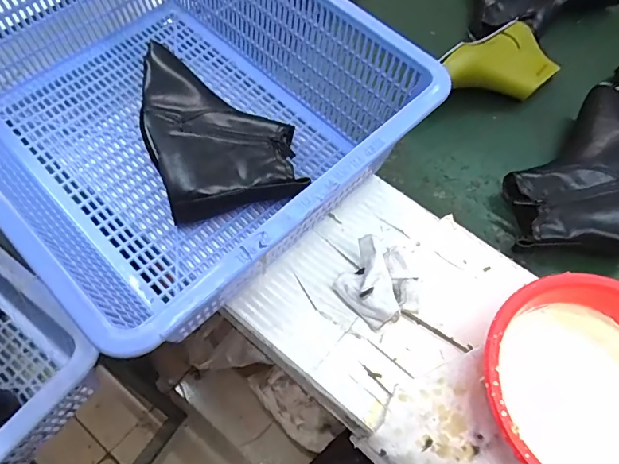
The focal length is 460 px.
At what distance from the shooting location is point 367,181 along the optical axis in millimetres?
551

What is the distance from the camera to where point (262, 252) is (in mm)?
335

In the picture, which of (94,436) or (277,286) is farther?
(94,436)

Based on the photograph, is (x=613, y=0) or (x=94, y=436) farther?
(x=94, y=436)

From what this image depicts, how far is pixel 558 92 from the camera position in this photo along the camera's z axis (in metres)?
0.680

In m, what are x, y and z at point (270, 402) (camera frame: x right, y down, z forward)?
(-0.073, 0.318, 0.859)

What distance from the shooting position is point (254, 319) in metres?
0.467

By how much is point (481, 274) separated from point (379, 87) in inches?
8.87

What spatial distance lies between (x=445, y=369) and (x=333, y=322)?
116 millimetres

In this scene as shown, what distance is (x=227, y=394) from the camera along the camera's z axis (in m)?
1.133

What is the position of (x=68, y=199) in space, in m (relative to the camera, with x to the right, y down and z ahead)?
(-0.268, -0.036, 0.513)

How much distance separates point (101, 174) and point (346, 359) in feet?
1.146

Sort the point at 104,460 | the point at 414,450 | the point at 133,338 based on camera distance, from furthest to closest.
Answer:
the point at 104,460
the point at 414,450
the point at 133,338

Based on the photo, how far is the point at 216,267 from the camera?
1.088 feet

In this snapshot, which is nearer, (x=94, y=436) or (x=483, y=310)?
(x=483, y=310)

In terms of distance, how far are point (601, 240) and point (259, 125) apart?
1.351ft

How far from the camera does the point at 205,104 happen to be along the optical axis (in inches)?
20.91

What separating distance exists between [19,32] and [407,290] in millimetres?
551

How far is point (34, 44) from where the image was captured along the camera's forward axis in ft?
1.896

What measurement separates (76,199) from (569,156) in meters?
0.608

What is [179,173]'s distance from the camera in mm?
496

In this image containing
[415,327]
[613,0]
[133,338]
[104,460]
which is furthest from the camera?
[104,460]

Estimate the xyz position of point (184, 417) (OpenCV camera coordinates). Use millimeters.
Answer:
(-302, 450, 1116)
